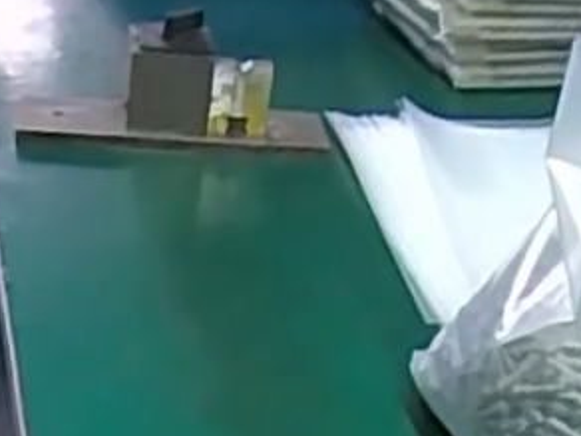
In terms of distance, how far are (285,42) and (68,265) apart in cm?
52.4

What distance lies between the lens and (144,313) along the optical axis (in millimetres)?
629

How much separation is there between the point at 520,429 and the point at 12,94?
468mm

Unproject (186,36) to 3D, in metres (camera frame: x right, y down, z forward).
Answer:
(-0.068, -0.117, 0.786)

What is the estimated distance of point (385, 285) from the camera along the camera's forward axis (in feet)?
2.308

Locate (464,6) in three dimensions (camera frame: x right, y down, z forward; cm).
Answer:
(13.3, -16.2, 94.1)

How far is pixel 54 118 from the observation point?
2.664ft

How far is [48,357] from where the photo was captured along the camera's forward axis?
1.955ft

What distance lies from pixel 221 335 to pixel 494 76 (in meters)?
0.411

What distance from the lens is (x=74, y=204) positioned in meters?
0.737

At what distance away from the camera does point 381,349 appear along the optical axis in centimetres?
64.4

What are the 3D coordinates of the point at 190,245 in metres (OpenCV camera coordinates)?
(-0.062, 0.017, 0.744)

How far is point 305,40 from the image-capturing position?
1141 millimetres

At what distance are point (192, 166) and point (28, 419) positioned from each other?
11.23 inches

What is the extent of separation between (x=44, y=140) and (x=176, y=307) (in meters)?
0.203

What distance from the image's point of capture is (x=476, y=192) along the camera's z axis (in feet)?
2.754

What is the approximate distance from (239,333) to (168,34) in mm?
239

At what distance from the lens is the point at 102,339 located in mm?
604
